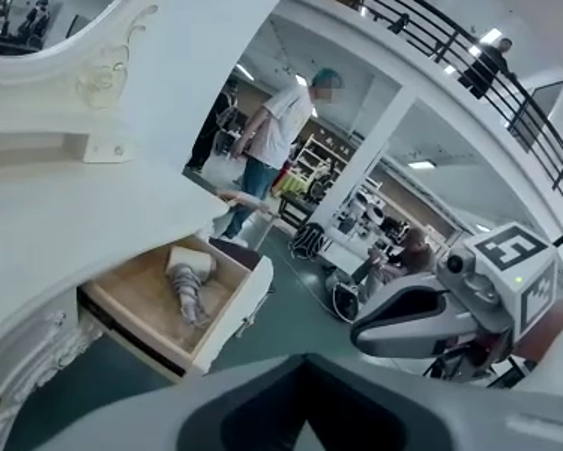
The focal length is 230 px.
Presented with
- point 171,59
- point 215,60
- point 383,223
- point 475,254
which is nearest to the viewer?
point 475,254

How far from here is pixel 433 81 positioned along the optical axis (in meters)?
2.470

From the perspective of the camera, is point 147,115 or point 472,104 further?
point 472,104

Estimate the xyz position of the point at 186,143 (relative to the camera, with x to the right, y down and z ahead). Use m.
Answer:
(-0.482, -0.423, 1.105)

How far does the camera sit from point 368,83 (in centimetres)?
327.1

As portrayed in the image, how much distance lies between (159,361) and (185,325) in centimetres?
10.9

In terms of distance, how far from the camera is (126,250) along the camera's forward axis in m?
0.368

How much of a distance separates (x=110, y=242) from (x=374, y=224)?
3.716 metres

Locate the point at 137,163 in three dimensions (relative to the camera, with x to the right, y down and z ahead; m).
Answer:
(-0.459, -0.206, 0.660)

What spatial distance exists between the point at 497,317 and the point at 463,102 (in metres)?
3.691

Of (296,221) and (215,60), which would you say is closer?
(215,60)

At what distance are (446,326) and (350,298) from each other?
8.778ft

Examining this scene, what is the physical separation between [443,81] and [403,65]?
59.0cm

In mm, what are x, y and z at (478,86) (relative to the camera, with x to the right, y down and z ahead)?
(2787, -2118, 2398)

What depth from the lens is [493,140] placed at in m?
2.560

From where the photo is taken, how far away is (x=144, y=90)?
0.670m

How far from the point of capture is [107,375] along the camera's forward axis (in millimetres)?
689

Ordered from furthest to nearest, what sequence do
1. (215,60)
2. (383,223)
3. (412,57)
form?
(383,223), (412,57), (215,60)

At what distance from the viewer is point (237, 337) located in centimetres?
136.0

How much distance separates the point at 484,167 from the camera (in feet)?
9.654

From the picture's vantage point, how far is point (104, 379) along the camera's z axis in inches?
26.24

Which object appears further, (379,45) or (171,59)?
(379,45)

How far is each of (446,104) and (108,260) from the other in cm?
381.9
